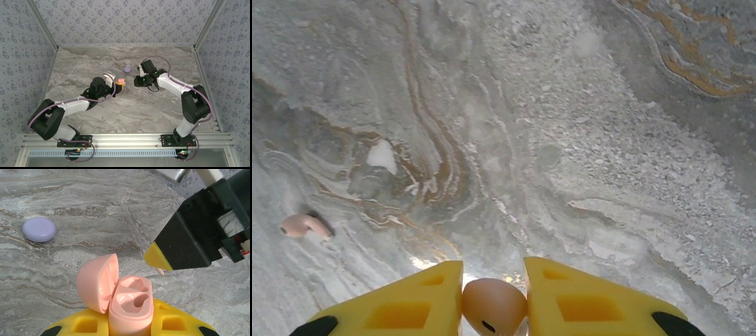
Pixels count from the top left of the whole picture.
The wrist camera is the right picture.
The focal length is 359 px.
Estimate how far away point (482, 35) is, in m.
0.18
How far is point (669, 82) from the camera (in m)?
0.15
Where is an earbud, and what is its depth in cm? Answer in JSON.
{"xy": [490, 309], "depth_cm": 8.5}
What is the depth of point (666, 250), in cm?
15.2
